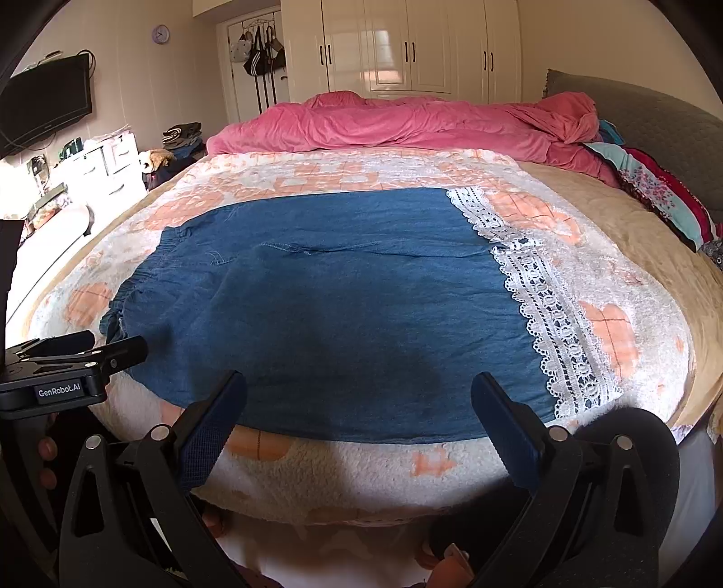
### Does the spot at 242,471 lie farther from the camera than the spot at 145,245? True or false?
False

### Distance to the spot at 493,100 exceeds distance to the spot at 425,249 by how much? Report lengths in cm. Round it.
174

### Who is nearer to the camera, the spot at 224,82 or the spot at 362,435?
spot at 362,435

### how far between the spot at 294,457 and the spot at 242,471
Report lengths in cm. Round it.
4

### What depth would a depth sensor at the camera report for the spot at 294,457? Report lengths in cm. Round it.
16

